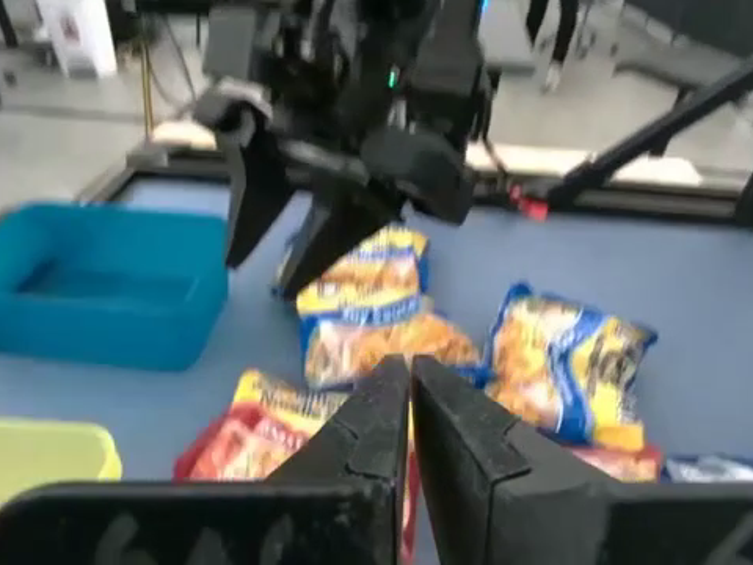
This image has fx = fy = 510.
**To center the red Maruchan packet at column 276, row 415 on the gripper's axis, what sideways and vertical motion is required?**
left by 0.063 metres, down by 0.122 metres

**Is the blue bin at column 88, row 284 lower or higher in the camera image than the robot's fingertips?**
higher

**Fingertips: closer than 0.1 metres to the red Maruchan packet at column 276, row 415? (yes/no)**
no

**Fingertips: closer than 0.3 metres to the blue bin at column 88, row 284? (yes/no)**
no

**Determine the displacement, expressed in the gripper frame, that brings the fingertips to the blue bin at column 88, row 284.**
left by 0.257 metres, down by 0.096 metres, forward by 0.327 metres

